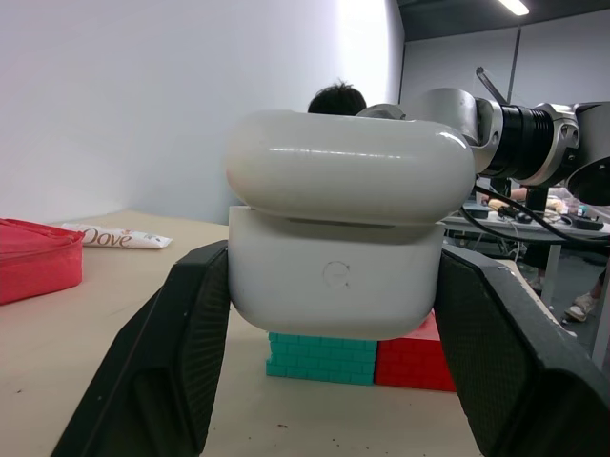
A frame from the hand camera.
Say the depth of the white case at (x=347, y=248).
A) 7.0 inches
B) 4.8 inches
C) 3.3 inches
C)
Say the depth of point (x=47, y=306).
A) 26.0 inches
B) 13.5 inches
B)
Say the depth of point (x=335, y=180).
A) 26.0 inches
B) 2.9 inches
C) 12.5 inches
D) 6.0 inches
B)
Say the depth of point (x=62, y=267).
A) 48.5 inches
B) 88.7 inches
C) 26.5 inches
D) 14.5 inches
D)
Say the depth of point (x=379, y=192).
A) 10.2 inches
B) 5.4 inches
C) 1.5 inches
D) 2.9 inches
D)
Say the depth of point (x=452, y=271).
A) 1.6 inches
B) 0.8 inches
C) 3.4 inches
C)
